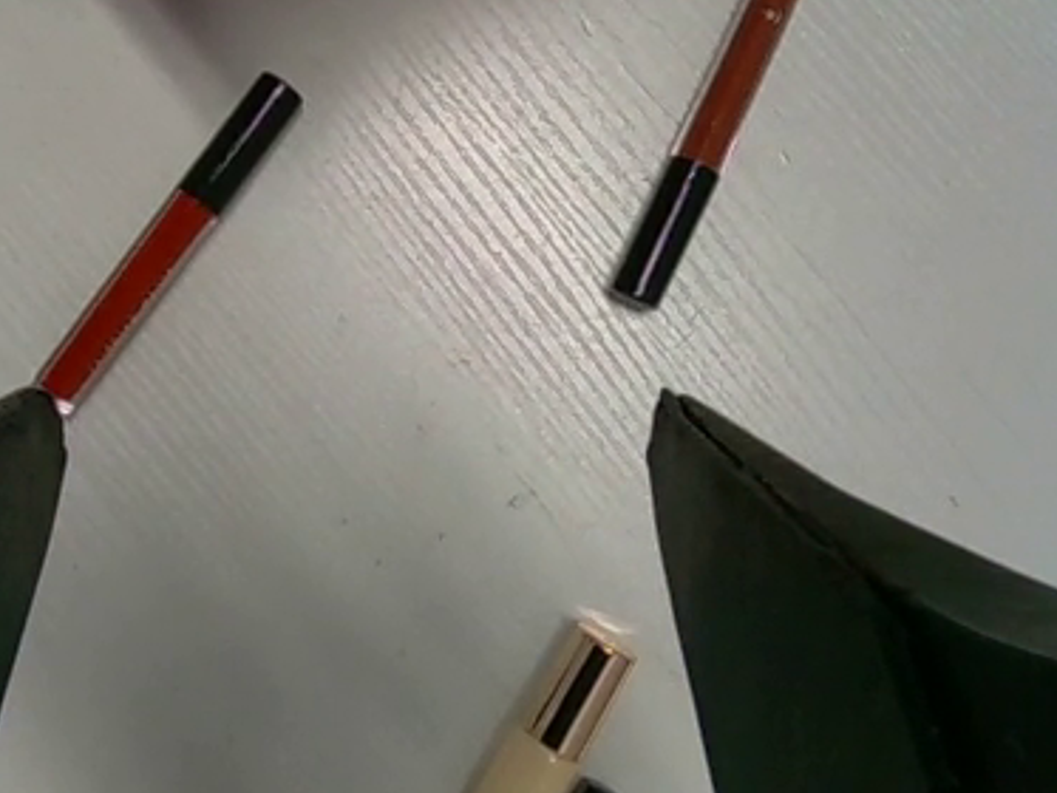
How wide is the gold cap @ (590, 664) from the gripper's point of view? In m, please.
Around 0.017 metres.
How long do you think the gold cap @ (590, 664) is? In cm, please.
Around 3.2 centimetres.
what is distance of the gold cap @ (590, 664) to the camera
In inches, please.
Around 10.8 inches.
